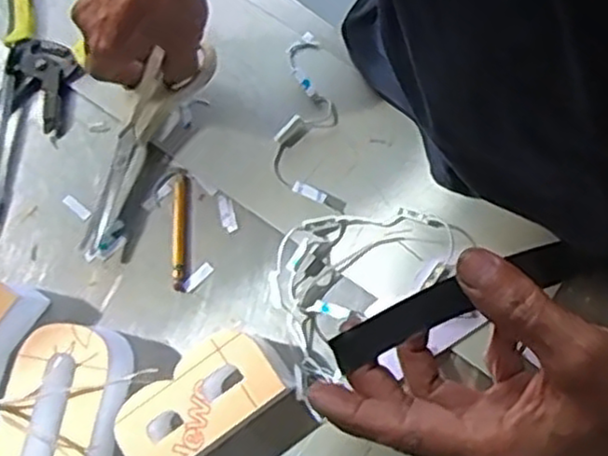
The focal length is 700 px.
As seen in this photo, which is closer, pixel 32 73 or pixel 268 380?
pixel 268 380

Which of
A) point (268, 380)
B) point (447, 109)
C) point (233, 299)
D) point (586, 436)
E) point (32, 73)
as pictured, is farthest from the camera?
point (32, 73)

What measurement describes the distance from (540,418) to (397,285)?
0.804 ft

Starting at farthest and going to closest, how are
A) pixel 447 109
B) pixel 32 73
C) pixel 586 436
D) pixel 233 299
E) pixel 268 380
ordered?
pixel 32 73 > pixel 233 299 > pixel 268 380 > pixel 447 109 > pixel 586 436

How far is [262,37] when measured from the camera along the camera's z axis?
0.583 metres

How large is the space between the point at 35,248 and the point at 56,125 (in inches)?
3.86

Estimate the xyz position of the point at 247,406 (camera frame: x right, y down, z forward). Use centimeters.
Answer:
(-3.4, 11.8, 48.9)

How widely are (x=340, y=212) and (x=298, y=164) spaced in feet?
0.168

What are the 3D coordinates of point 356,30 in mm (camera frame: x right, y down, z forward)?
(38, -141, 498)

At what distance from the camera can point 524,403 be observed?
28.4cm

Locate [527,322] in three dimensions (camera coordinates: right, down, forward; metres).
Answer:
(0.090, 0.038, 0.275)

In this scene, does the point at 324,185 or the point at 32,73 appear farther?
the point at 32,73

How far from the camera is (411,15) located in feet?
1.187

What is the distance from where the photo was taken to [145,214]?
0.574 meters

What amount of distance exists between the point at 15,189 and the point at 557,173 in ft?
1.402

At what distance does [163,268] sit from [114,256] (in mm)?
38

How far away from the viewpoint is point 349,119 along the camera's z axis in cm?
55.1

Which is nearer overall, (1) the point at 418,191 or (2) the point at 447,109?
(2) the point at 447,109

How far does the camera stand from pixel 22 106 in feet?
1.993

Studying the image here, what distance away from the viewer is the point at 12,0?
2.012 feet

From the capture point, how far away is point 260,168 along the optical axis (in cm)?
56.1

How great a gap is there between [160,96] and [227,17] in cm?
9.5

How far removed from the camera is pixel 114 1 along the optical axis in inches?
18.70
